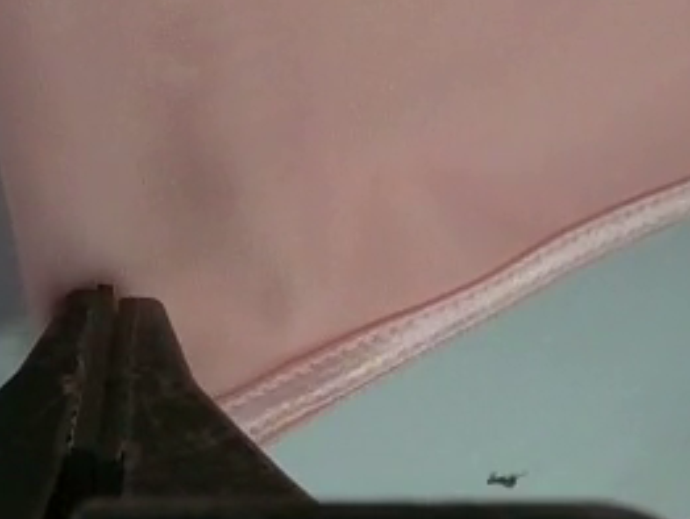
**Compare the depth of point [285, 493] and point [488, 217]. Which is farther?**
point [488, 217]

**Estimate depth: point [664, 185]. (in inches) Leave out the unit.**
8.4

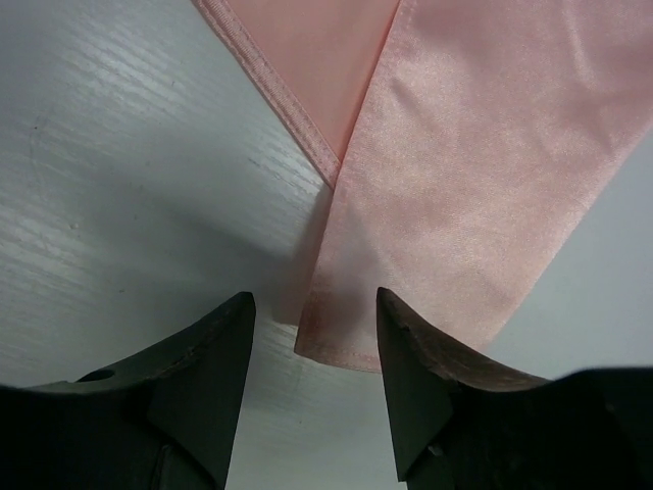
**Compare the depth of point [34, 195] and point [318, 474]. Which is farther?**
point [318, 474]

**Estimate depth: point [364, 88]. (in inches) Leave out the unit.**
5.8

